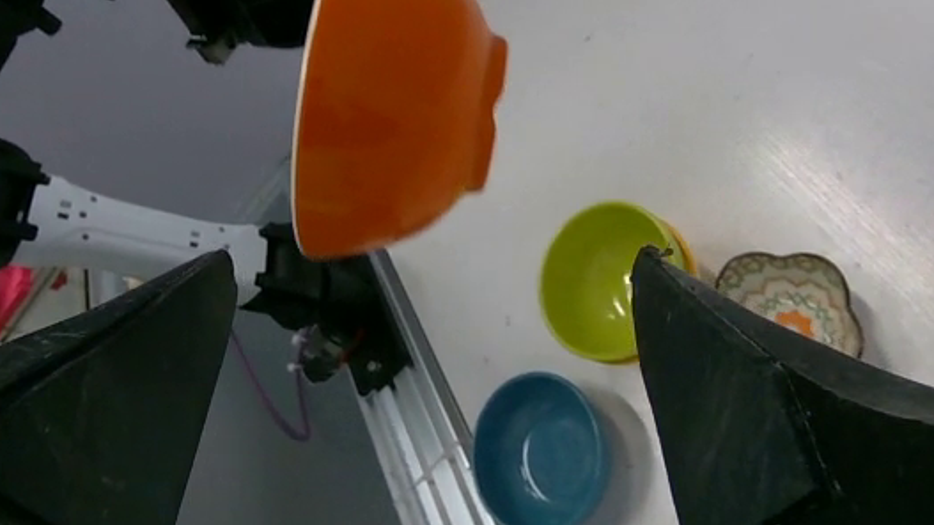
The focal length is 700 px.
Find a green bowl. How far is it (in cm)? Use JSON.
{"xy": [589, 263], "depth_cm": 52.7}
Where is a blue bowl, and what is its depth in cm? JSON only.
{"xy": [541, 454], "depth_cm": 54.6}
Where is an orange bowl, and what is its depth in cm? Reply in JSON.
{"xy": [403, 59], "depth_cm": 19.8}
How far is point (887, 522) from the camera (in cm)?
6.0
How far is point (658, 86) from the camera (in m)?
0.605
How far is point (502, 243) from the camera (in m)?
0.660
